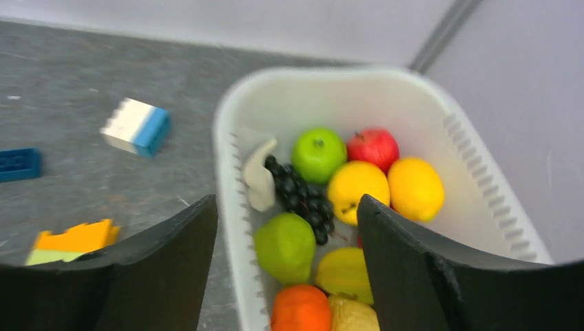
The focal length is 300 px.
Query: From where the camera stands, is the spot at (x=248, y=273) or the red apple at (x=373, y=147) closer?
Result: spot at (x=248, y=273)
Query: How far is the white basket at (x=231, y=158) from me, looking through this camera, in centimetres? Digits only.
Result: 26
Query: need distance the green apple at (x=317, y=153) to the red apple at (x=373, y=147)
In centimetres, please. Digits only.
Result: 8
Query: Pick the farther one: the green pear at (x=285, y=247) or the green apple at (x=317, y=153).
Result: green apple
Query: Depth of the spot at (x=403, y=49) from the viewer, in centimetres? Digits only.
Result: 59
